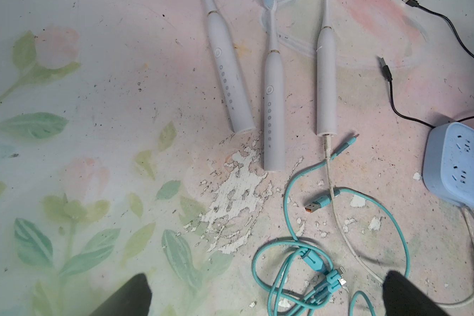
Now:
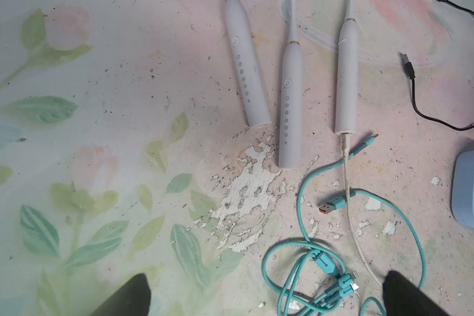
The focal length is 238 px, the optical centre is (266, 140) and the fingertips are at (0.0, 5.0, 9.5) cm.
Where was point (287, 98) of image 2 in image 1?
[269, 104]
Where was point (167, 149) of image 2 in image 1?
[156, 158]
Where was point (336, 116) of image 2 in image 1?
[317, 119]
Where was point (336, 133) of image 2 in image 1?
[318, 135]
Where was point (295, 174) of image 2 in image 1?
[280, 176]
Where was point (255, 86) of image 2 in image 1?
[239, 94]
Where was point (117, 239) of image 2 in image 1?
[109, 246]
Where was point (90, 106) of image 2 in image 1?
[80, 120]
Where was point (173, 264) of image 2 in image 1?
[165, 269]
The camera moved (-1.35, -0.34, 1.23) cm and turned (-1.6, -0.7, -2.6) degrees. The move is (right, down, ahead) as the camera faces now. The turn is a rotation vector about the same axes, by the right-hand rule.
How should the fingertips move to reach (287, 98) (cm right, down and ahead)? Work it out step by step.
Match in image 1: (269, 104)
Lens distortion: small
With the camera's turn undone = (269, 104) rotated by (1.6, 0.7, 2.6) degrees = (274, 97)
Parallax in x = 274 − 287 = -13 px
Pixels from centre = 274 − 266 = 8 px
Depth = (focal length × move right − pixels from centre × move ahead) / parallax = (238 × (-1.35) − 8 × 1.23) / (-13) = (-321.3 − 9.84) / (-13) = -331.14 / (-13) = 25.5 cm
Right of the camera ≈ 2.3 cm
Down from the camera ≈ -4.2 cm
From the fingertips = (right, down, depth) − fingertips = (2.3, -4.2, 25.5) − (0.0, 5.0, 9.5) = (2.3, -9.2, 16.0) cm
Would the fingertips close on that exact spot? no
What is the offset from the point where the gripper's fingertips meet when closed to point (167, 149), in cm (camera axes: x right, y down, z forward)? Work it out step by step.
Match in image 1: (156, 158)
Lens distortion: small
With the camera's turn undone = (156, 158) rotated by (1.6, 0.7, 2.6) degrees = (159, 146)
Parallax in x = 159 − 167 = -8 px, too small to triangulate
Estimated depth ≈ 23.9 cm
Right of the camera = (x − centre x) × depth / focal length = (167 − 266) × 23.9 / 238 = -9.9 cm
Down from the camera = (y − centre y) × depth / focal length = (149 − 140) × 23.9 / 238 = 0.9 cm
From the fingertips = (right, down, depth) − fingertips = (-9.9, 0.9, 23.9) − (0.0, 5.0, 9.5) = (-9.9, -4.1, 14.4) cm
Would the fingertips close on that exact spot? no
